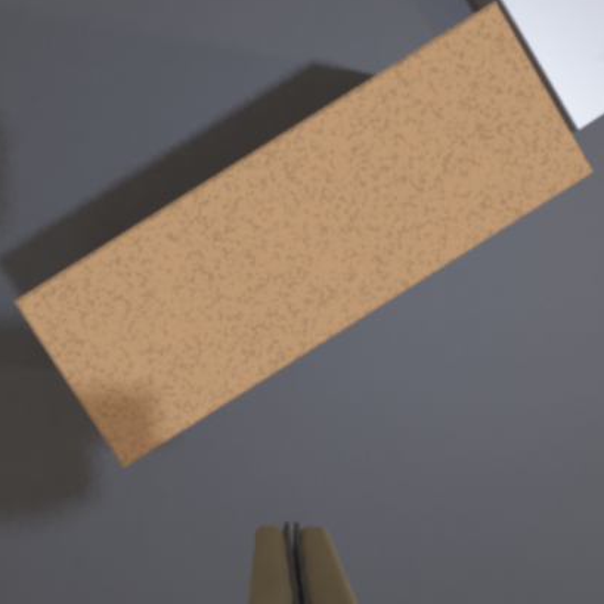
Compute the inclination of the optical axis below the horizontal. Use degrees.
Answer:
79 deg
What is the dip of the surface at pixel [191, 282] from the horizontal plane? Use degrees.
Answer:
0 deg
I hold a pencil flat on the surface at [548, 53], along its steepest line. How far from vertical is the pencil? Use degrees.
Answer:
90 deg
